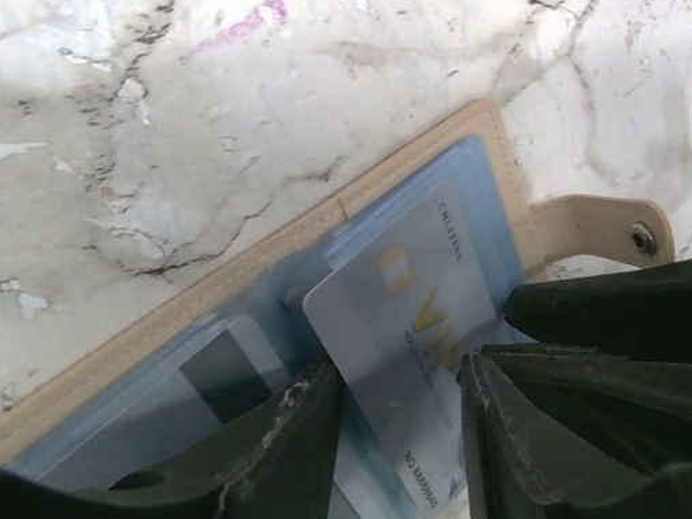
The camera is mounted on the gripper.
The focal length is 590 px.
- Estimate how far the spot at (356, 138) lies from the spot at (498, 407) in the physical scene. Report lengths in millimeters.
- Roughly 77 millimetres.
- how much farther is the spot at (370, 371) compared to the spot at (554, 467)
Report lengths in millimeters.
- Roughly 73 millimetres.
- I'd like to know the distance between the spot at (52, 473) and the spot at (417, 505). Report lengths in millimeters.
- Roughly 97 millimetres.
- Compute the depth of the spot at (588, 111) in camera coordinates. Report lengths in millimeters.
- Roughly 195 millimetres.
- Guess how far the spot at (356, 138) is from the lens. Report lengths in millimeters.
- Roughly 149 millimetres.
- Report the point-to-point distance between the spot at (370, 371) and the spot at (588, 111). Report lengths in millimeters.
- Roughly 120 millimetres.
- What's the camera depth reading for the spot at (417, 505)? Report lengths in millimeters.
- Roughly 169 millimetres.
